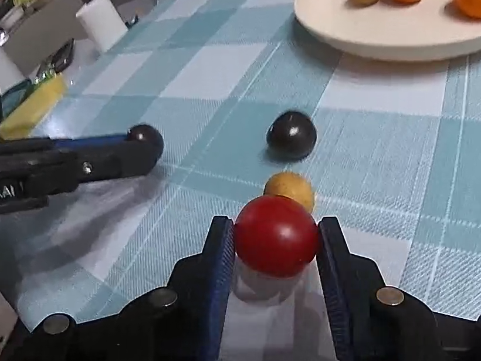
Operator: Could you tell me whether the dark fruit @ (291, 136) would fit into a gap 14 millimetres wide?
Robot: no
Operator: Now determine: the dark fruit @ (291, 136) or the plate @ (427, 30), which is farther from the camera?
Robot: Of the two, the dark fruit @ (291, 136) and the plate @ (427, 30), the farther is the plate.
